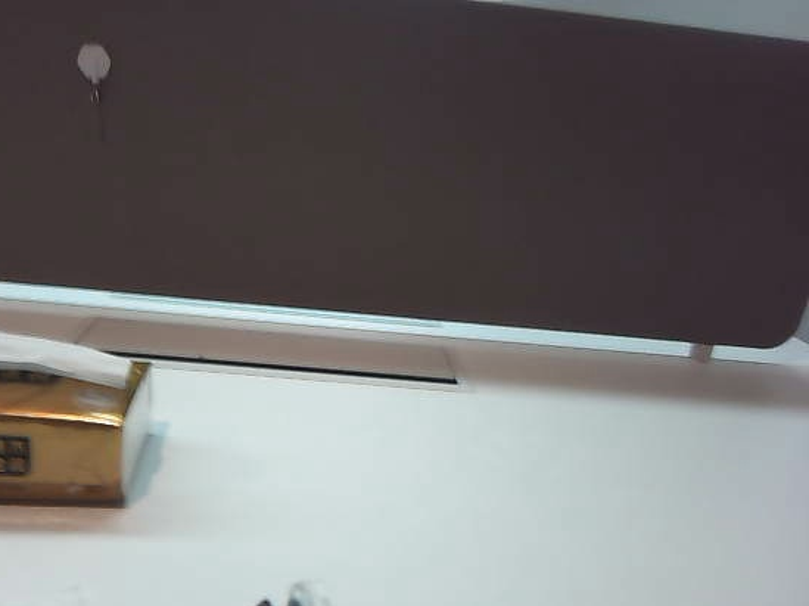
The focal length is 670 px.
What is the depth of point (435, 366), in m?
0.70
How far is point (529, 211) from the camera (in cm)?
70.9
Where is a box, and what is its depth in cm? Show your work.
Location: (13, 443)
Edge pixels: (16, 370), (16, 500)
Size in the image = 500 - 370 = 130 px
Physical size ≈ 7.9 cm
Distance = focal length · physical size / size in the image = 670 · 7.9 / 130 = 40.7 cm
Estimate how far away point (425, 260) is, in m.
0.73
